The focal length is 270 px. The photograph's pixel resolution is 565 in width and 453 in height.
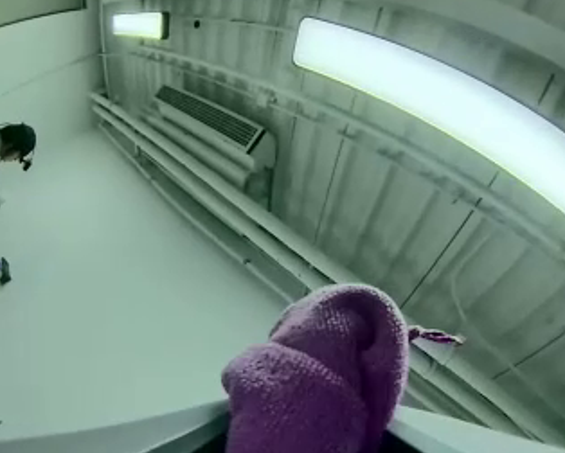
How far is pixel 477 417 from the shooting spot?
91.4cm

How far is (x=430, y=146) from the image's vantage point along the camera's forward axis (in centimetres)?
109.5

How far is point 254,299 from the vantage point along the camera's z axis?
5.674 ft

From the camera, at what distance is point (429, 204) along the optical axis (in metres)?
1.195

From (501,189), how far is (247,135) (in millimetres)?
1329

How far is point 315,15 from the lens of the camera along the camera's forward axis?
122.6cm

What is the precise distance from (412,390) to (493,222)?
93.6 centimetres

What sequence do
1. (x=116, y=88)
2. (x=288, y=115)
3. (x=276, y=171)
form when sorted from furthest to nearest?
1. (x=116, y=88)
2. (x=276, y=171)
3. (x=288, y=115)

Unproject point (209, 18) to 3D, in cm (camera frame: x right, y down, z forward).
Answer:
(-53.5, -148.2, 173.2)

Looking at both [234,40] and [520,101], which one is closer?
[520,101]

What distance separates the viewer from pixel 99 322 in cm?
146.8

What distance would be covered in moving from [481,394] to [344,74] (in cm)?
152.5

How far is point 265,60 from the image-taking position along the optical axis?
1567 millimetres

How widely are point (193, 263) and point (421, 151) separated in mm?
1595

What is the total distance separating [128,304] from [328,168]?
149.3 centimetres

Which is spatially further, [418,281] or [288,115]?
[288,115]

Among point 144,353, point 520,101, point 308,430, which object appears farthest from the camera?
point 144,353

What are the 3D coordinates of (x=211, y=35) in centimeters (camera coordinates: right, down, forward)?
(-52.8, -139.1, 180.4)

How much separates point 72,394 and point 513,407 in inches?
86.38

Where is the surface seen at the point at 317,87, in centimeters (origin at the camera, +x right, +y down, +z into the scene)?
(17.5, -74.9, 139.8)

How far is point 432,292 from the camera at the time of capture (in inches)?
52.46

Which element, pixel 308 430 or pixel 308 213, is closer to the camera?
pixel 308 430

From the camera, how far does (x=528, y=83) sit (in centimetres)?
72.0
